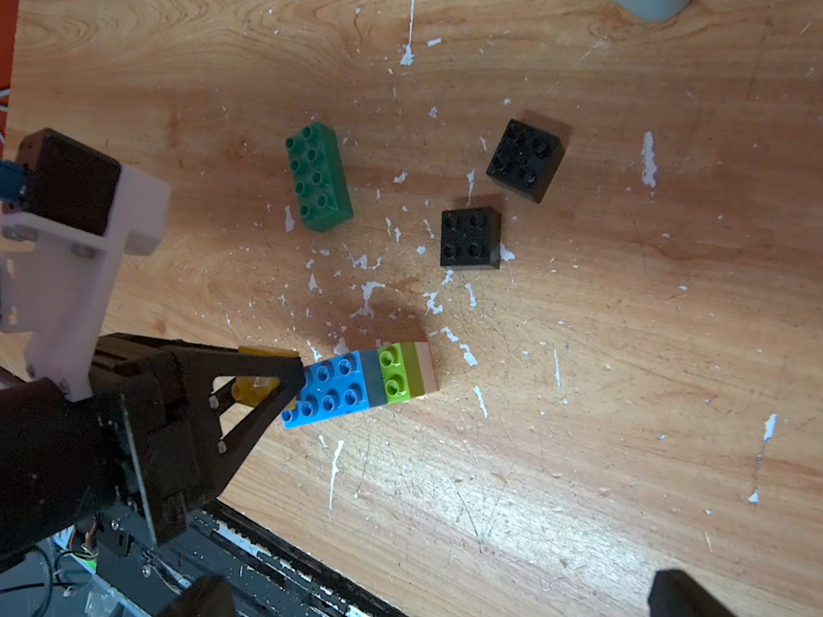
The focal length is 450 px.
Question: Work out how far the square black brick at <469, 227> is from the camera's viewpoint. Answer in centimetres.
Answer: ~26.2cm

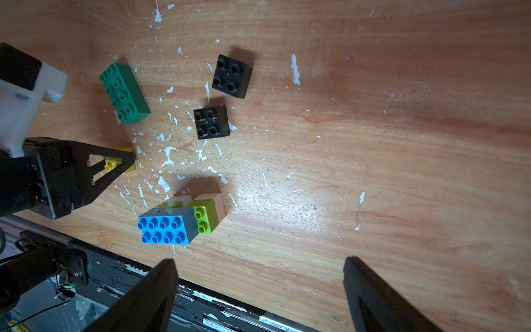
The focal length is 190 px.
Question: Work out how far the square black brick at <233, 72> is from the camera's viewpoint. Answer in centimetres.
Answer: ~18.4cm

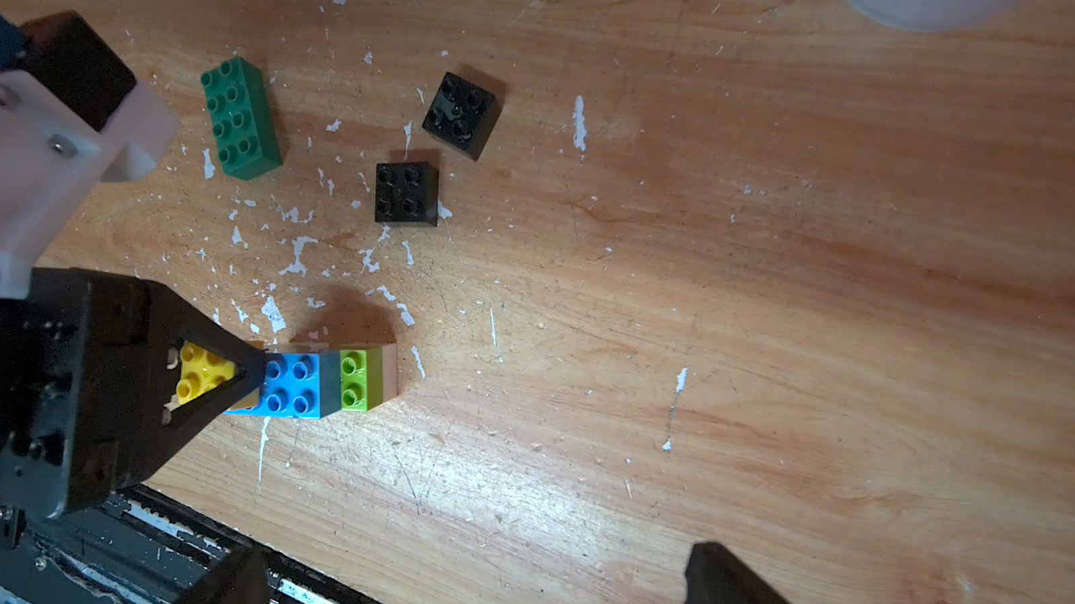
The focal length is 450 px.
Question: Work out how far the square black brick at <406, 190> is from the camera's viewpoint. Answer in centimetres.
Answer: ~25.9cm

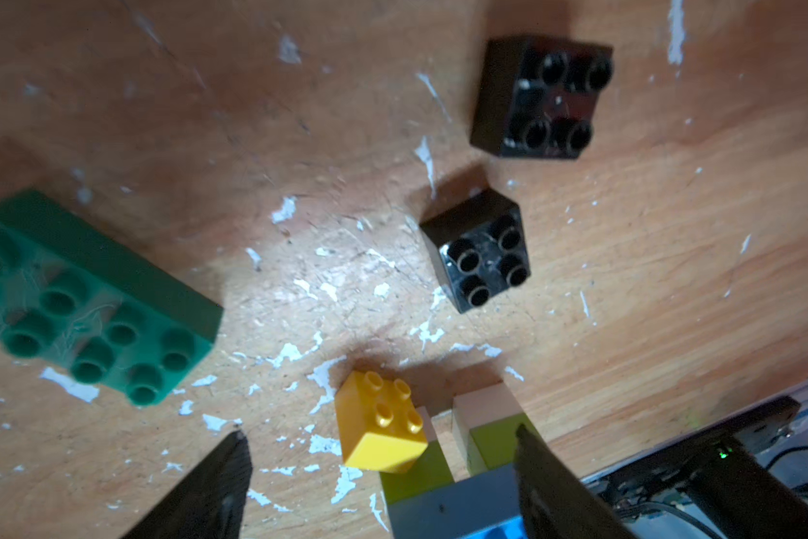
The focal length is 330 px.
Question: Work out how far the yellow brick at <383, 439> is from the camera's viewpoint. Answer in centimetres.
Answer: ~13.1cm

